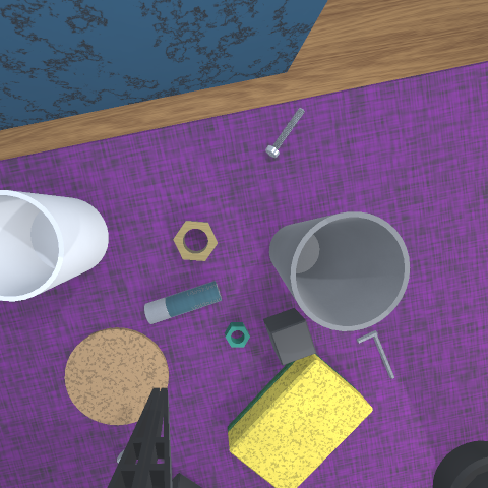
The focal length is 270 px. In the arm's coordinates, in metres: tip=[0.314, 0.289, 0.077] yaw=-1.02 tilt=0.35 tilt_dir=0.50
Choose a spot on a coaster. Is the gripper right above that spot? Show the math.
Coaster: at (115, 374)
Going straight down, the gripper lands at: (181, 311)
Gap right in the image ≈ -0.061 m
Gap up in the image ≈ -0.065 m
Image right, in the arm's axes = (cos(yaw), sin(yaw)) = (cos(-1.02), sin(-1.02)) = (0.523, -0.852)
Image up, in the arm's axes = (-sin(yaw), cos(yaw)) = (0.852, 0.523)
Move = gap right × image right + gap up × image up = -0.061 × (0.523, -0.852) + (-0.065) × (0.852, 0.523) = (-0.087, 0.018) m
Target = tip + move = (0.314, 0.289) + (-0.087, 0.018) = (0.227, 0.307) m
Length of the move = √((-0.087)² + 0.018²) = 0.089 m
Lined up (within 0.02 m)? 0.089 ≥ 0.02, so no
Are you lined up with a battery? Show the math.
Battery: at (182, 302)
Going straight down, the gripper lands at: (181, 311)
Gap right in the image ≈ 0.001 m
Gap up in the image ≈ 0.008 m
Image right, in the arm's axes = (cos(yaw), sin(yaw)) = (cos(-1.02), sin(-1.02)) = (0.523, -0.852)
Image up, in the arm's axes = (-sin(yaw), cos(yaw)) = (0.852, 0.523)
Move = gap right × image right + gap up × image up = 0.001 × (0.523, -0.852) + 0.008 × (0.852, 0.523) = (0.007, 0.003) m
Target = tip + move = (0.314, 0.289) + (0.007, 0.003) = (0.321, 0.292) m
Length of the move = √(0.007² + 0.003²) = 0.008 m
Lined up (within 0.02 m)? 0.008 < 0.02, so yes
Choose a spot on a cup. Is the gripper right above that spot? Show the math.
Cup: at (343, 268)
Going straight down, the gripper lands at: (181, 311)
Gap right in the image ≈ 0.125 m
Gap up in the image ≈ 0.042 m
Image right, in the arm's axes = (cos(yaw), sin(yaw)) = (cos(-1.02), sin(-1.02)) = (0.523, -0.852)
Image up, in the arm's axes = (-sin(yaw), cos(yaw)) = (0.852, 0.523)
Move = gap right × image right + gap up × image up = 0.125 × (0.523, -0.852) + 0.042 × (0.852, 0.523) = (0.101, -0.085) m
Target = tip + move = (0.314, 0.289) + (0.101, -0.085) = (0.415, 0.204) m
Length of the move = √(0.101² + (-0.085)²) = 0.132 m
Lined up (within 0.02 m)? 0.132 ≥ 0.02, so no
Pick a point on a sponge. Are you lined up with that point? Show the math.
Sponge: at (296, 422)
Going straight down, the gripper lands at: (181, 311)
Gap right in the image ≈ 0.099 m
Gap up in the image ≈ -0.096 m
Image right, in the arm's axes = (cos(yaw), sin(yaw)) = (cos(-1.02), sin(-1.02)) = (0.523, -0.852)
Image up, in the arm's axes = (-sin(yaw), cos(yaw)) = (0.852, 0.523)
Move = gap right × image right + gap up × image up = 0.099 × (0.523, -0.852) + (-0.096) × (0.852, 0.523) = (-0.030, -0.135) m
Target = tip + move = (0.314, 0.289) + (-0.030, -0.135) = (0.284, 0.154) m
Length of the move = √((-0.030)² + (-0.135)²) = 0.138 m
Lined up (within 0.02 m)? 0.138 ≥ 0.02, so no
